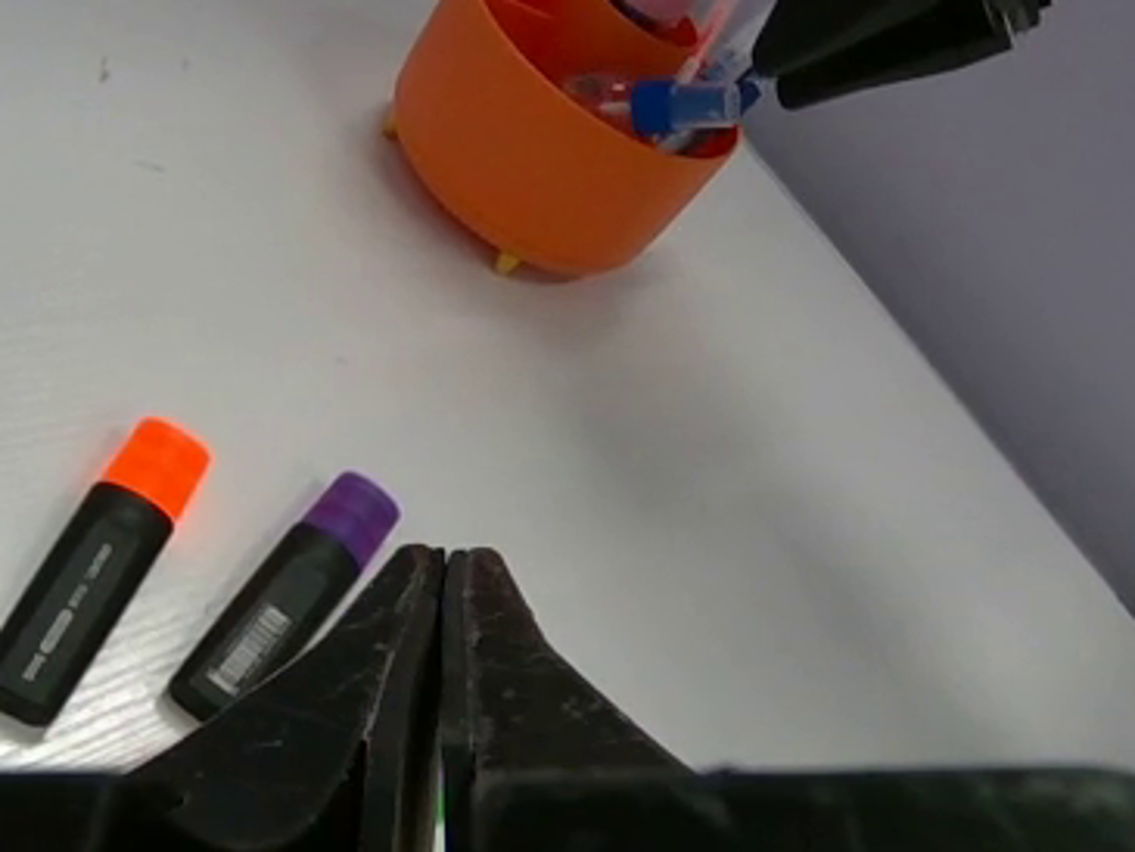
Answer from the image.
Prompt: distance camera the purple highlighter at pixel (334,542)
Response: ~15.3 in

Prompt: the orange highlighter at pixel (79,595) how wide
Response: ~1.0 in

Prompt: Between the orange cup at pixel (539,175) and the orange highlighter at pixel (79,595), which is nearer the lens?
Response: the orange highlighter

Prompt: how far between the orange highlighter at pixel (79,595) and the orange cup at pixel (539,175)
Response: ~10.7 in

